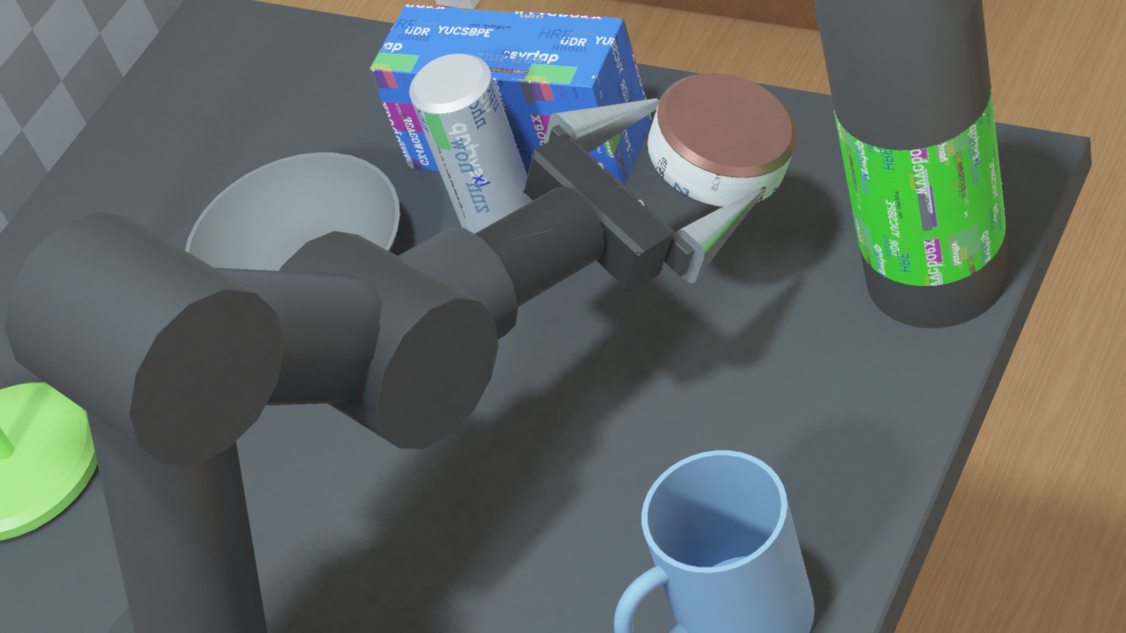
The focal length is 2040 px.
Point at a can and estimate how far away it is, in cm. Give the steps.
Location: (470, 139)
Edge pixels: (433, 155), (509, 124)
Size in pixels = √((509 − 433)² + (155 − 124)²) = 82 px
Actual size ≈ 5.2 cm
Depth = focal length × actual size ÷ size in pixels = 2040 × 5.2 ÷ 82 = 129.4 cm
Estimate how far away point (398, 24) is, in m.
1.385
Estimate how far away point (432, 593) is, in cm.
119.3
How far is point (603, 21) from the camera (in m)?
1.337
